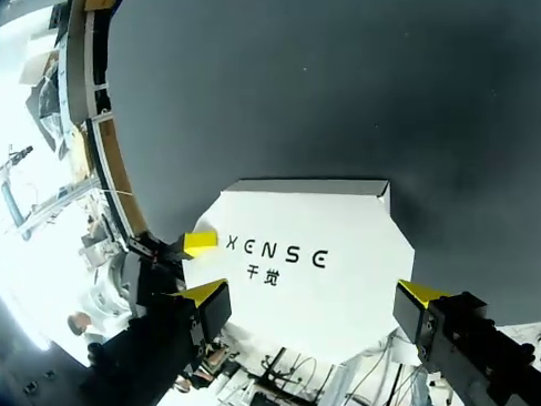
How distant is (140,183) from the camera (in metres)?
0.560

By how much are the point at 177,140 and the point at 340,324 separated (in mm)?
365

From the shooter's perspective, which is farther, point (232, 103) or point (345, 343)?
point (232, 103)

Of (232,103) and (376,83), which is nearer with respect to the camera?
(376,83)

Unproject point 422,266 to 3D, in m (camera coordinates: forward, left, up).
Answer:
(0.217, -0.170, -0.075)

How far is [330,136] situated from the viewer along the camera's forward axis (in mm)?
221

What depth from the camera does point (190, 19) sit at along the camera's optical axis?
0.833 ft

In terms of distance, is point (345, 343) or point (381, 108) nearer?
point (345, 343)

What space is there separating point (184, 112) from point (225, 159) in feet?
0.364

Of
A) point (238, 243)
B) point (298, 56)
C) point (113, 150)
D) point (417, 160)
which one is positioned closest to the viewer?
point (417, 160)

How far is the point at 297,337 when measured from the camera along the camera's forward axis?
0.177m

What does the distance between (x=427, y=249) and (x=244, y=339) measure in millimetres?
3470

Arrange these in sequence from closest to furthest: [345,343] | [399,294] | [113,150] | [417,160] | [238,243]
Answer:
[399,294] → [345,343] → [417,160] → [238,243] → [113,150]

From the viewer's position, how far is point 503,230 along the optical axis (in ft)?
0.472

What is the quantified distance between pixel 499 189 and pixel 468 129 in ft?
0.220

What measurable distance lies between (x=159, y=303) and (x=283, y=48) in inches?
9.56

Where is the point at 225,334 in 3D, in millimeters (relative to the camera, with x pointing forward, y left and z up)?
(3128, 753, -1989)

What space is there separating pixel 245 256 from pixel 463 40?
296mm

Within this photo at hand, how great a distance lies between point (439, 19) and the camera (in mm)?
110

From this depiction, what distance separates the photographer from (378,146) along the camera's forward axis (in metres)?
0.197

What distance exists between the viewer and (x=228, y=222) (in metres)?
0.277

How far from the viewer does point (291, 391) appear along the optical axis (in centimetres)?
291.3

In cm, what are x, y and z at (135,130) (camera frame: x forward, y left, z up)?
(46.6, 32.5, 16.3)
